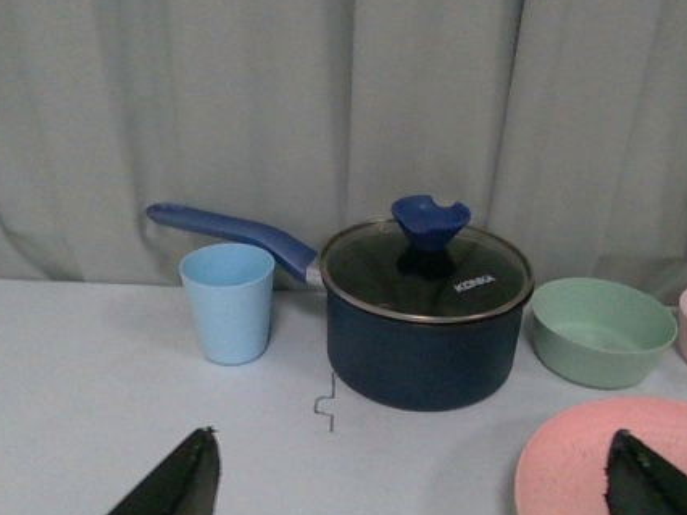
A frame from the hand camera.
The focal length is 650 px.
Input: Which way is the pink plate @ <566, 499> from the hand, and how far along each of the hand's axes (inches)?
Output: right: 5.4; down: 9.8; forward: 8.4
